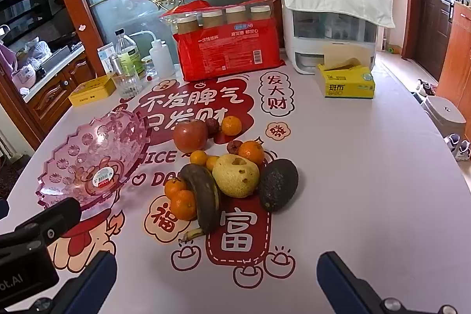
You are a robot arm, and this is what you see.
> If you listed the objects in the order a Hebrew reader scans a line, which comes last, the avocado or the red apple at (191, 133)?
The red apple.
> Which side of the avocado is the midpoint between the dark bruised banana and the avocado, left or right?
Left.
